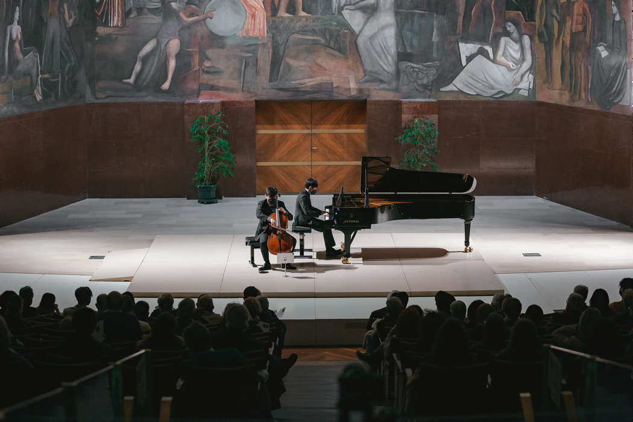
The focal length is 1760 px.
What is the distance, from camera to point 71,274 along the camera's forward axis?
2145 cm

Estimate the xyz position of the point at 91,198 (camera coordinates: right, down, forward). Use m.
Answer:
(-4.43, -0.24, 34.62)

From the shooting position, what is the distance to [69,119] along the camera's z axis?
32.4 m

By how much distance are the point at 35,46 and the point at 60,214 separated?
319cm

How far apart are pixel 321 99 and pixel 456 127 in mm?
2706

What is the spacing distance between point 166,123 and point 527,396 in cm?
2600

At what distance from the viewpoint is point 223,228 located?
2783cm

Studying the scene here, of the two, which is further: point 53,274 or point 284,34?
point 284,34

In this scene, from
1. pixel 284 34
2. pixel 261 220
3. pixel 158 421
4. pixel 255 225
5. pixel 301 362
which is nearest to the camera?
pixel 158 421

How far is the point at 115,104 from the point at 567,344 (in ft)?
78.9

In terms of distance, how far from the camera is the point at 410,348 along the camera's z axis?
11828 millimetres

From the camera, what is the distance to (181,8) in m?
33.6

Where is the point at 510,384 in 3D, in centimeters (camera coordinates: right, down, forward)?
(112, 100, 1016)

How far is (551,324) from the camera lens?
13203 mm

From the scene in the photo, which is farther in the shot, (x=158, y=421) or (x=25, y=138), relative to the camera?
(x=25, y=138)

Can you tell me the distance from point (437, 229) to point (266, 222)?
7310mm

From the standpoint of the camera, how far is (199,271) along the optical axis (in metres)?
21.1

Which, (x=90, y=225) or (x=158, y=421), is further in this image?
(x=90, y=225)

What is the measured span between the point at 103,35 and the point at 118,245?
965 cm

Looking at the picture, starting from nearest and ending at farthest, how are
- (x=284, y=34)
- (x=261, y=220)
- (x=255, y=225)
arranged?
1. (x=261, y=220)
2. (x=255, y=225)
3. (x=284, y=34)

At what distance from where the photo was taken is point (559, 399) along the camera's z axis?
9.11m

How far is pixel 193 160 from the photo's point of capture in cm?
3422

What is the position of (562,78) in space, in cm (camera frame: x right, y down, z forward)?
(446, -241, 3194)
